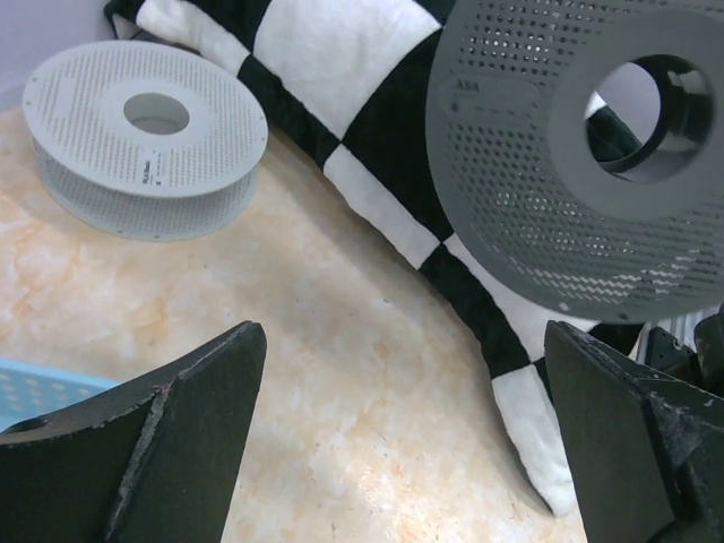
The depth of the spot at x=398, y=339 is 20 inches.
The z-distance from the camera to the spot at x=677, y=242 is 8 inches.
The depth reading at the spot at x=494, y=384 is 18 inches.
